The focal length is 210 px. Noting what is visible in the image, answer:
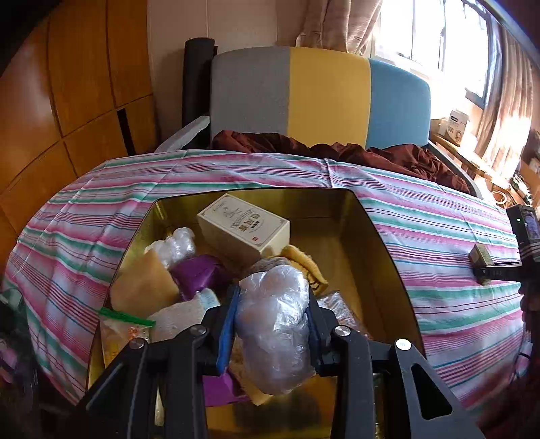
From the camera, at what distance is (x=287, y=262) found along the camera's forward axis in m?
0.171

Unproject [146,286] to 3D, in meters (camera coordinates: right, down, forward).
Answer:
(-0.107, 0.044, 0.155)

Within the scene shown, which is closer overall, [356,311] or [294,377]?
[294,377]

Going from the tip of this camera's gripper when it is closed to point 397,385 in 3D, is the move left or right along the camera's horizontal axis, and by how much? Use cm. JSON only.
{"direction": "right", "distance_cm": 4.5}

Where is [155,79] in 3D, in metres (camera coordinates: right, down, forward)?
(-0.729, -1.003, 0.890)

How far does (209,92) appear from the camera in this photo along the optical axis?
2.730 ft

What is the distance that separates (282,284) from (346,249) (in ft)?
0.577

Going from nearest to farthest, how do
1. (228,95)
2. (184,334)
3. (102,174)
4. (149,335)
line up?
(184,334), (149,335), (102,174), (228,95)

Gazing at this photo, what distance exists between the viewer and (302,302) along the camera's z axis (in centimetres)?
9.8

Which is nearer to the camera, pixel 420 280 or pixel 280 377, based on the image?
pixel 280 377

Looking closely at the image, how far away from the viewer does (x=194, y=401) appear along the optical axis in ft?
0.140

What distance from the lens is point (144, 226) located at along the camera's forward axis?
22.6 centimetres

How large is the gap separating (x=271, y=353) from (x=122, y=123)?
1.225m

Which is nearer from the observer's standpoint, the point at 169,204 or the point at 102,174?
the point at 169,204

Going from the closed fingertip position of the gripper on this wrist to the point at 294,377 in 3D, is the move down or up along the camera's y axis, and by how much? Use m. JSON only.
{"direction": "down", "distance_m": 0.030}

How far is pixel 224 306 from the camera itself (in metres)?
0.094

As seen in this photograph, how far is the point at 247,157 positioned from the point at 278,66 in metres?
0.646

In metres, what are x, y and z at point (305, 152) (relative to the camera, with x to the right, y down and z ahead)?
(0.092, -0.208, 0.479)

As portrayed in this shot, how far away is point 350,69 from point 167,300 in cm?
104.1

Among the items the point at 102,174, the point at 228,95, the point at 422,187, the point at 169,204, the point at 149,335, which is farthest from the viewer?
the point at 228,95

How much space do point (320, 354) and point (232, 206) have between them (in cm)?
19.3

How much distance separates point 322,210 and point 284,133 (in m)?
0.724

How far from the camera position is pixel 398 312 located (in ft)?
0.514

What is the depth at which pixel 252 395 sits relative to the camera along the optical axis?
0.113 meters

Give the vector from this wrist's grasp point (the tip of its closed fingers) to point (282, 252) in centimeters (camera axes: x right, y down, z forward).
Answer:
(1.2, -2.0, 5.4)

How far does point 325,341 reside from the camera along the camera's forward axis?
73 millimetres

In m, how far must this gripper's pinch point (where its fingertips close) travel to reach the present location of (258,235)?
0.080
